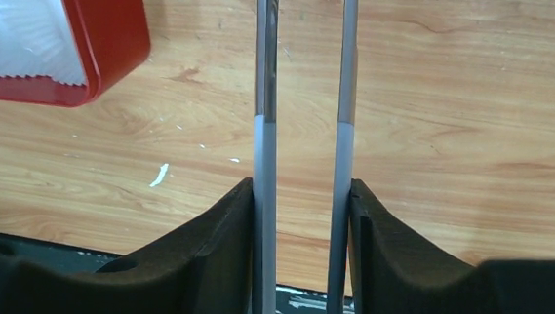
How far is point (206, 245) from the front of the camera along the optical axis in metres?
0.09

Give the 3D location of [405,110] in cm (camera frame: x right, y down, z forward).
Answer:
(8.0, -2.9, 25.5)

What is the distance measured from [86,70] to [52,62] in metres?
0.06

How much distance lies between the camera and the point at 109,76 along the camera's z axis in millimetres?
246

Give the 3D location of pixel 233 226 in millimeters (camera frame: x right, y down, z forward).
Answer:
(-10, 16, 102)

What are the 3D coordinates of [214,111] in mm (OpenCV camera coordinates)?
(-43, -32, 297)

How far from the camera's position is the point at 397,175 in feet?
0.94

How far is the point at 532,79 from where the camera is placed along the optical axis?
22.2 cm

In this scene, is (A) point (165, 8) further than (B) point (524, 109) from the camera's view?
Yes

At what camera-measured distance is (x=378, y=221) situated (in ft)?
0.33

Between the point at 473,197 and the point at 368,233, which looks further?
the point at 473,197

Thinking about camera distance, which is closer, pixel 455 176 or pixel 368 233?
pixel 368 233

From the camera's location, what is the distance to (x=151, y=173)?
350mm

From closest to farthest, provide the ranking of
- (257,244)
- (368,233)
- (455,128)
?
(368,233) → (257,244) → (455,128)

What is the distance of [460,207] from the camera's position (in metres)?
0.29

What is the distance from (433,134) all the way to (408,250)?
19.4 cm

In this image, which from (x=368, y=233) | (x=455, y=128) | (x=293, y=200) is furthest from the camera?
(x=293, y=200)

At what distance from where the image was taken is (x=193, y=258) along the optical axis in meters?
0.08

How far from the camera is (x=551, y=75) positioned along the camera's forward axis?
21.7cm

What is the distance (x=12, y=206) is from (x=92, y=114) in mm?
170

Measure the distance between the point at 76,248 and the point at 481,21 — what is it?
420 mm

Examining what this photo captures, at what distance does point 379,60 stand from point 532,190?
136 mm

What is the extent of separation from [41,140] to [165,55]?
15.4 centimetres
